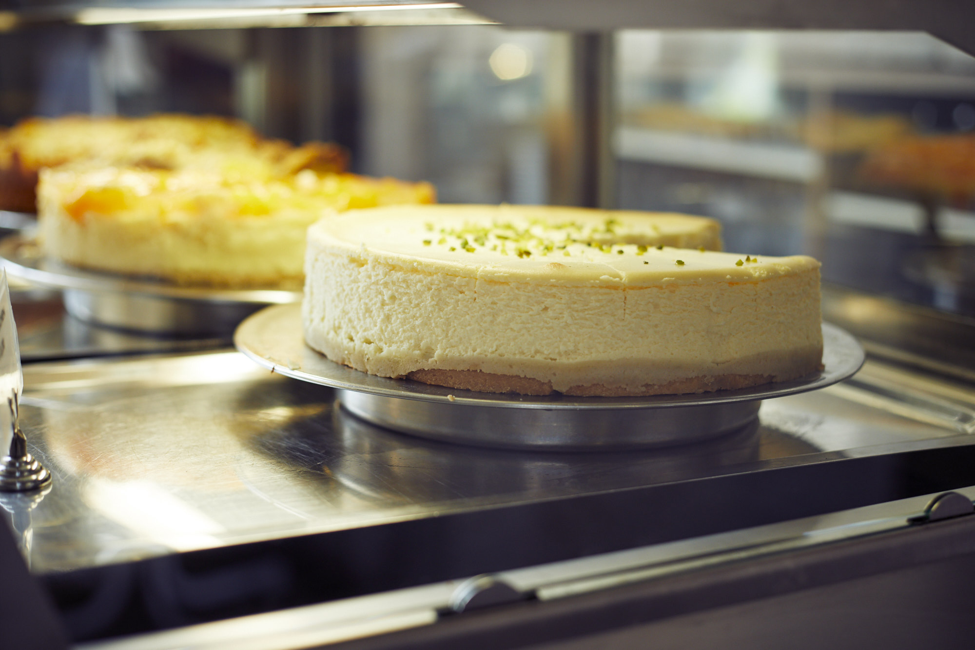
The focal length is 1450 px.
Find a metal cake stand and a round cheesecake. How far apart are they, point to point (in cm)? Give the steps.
Metal cake stand: at (526, 412), depth ≈ 70.5 cm
Round cheesecake: at (555, 303), depth ≈ 69.2 cm
Offset across the image ≈ 5.5 cm
Depth offset = 70.5 - 69.2 = 1.3 cm
Straight-line distance = sqrt(offset across the image^2 + depth offset^2) = sqrt(5.5^2 + 1.3^2) = 5.7 cm
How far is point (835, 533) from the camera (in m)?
0.65
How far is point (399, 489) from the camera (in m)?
0.67
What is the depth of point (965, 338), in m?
0.86
